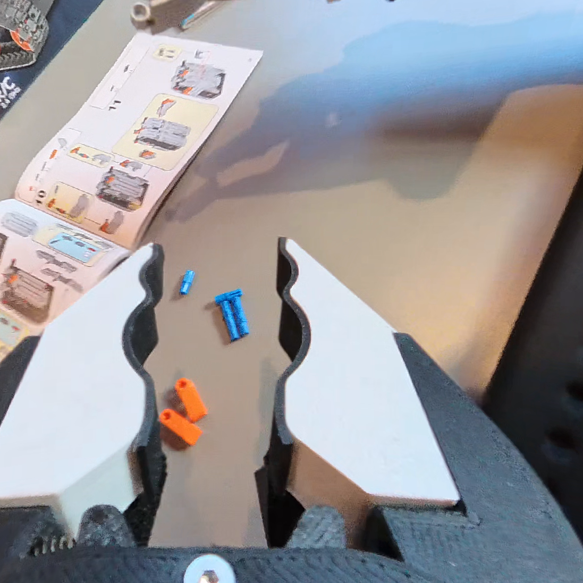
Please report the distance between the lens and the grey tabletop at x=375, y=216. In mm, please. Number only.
262
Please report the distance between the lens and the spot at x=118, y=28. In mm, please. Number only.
364
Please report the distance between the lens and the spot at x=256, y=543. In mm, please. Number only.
204
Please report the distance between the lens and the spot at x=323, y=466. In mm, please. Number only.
69
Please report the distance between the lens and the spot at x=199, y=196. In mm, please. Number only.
283
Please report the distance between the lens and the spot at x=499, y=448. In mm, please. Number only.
76
